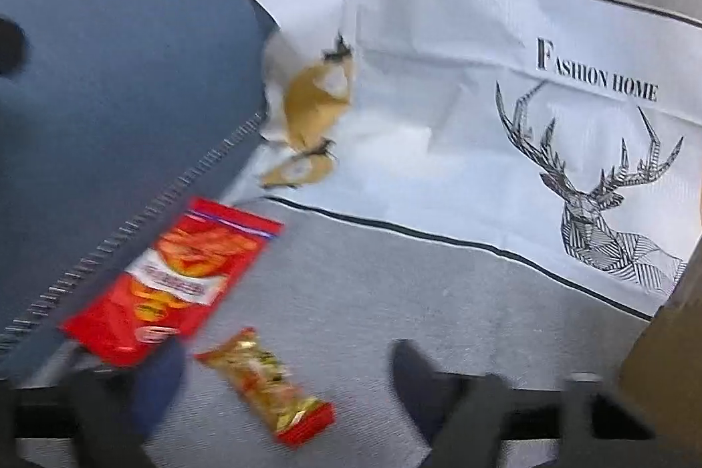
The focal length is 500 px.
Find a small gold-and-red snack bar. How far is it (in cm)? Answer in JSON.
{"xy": [267, 387], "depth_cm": 20.7}
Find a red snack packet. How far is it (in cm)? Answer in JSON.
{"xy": [173, 290], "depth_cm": 25.9}
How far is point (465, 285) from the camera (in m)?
0.269
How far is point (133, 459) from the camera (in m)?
0.064
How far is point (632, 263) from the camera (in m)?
0.290
